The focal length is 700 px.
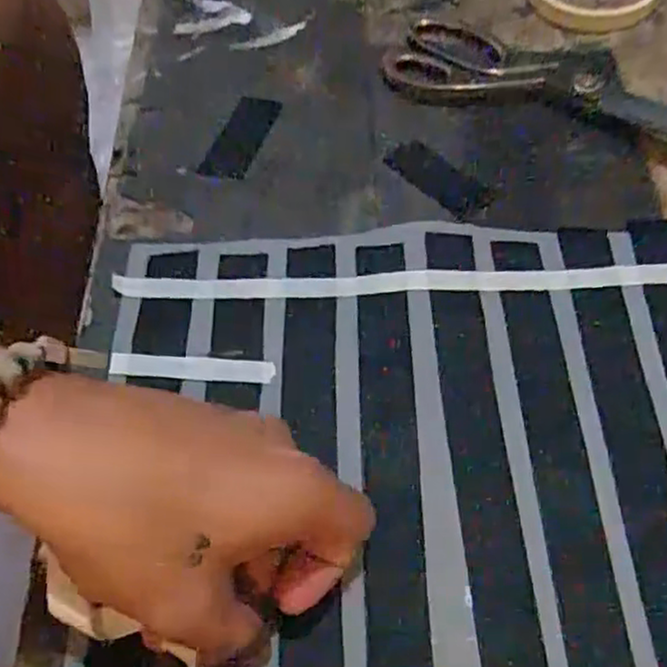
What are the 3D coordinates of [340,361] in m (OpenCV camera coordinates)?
(0.004, 0.016, 0.358)

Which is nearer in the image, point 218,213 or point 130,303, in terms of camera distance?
point 130,303

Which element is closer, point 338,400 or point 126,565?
point 126,565

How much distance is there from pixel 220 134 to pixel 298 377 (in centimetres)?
16.6

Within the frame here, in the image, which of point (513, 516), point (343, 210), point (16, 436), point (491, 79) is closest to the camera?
point (16, 436)

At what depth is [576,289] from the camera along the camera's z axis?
358 millimetres

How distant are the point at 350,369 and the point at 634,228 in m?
0.171

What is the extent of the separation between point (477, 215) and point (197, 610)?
0.858 feet

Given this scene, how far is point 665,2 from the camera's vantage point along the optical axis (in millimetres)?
473

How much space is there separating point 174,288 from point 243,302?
0.036 metres

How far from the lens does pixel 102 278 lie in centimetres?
36.4

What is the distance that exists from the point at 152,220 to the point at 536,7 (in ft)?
0.948

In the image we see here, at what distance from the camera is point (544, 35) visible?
18.53 inches

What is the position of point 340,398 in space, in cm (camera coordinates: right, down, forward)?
(0.4, 3.4, 35.5)

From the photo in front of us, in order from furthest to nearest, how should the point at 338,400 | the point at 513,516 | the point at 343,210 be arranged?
the point at 343,210 → the point at 338,400 → the point at 513,516

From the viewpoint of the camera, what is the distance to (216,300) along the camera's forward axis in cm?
36.3

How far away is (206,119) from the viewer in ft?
1.450

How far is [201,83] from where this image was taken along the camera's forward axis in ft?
1.501

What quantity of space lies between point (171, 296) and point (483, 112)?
21.2 cm

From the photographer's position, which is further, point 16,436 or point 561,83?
point 561,83

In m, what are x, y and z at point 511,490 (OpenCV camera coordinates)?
(0.079, 0.070, 0.303)

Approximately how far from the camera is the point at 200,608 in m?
0.205

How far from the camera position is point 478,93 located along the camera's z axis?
43.5cm
